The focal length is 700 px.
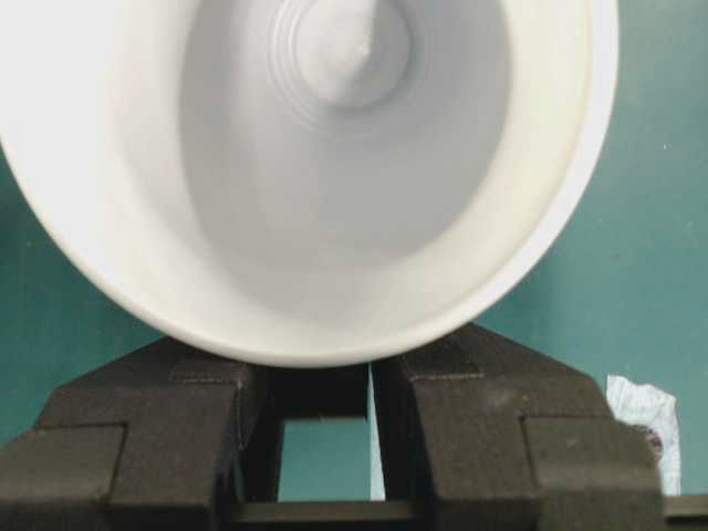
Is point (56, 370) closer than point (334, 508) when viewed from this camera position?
No

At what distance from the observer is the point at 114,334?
0.578ft

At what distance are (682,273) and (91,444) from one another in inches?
5.92

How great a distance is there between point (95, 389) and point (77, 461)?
0.50 inches

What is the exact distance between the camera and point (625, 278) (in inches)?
6.89

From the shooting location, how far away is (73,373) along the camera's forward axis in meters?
0.17

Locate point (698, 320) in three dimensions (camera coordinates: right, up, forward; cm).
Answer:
(8.8, -1.5, 17.3)

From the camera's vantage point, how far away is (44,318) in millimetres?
177

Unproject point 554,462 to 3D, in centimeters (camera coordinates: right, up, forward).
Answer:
(2.2, -2.1, 7.3)

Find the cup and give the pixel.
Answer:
[344,166]

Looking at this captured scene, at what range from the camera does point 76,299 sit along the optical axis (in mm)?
177

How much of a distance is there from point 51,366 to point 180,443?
4.43 inches

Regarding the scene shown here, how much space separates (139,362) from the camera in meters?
0.10

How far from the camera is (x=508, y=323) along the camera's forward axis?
0.571ft

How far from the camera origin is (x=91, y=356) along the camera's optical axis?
0.575 ft

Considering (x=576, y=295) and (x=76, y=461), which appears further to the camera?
(x=576, y=295)

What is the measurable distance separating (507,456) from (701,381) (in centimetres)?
12.0

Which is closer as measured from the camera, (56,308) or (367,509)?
(367,509)
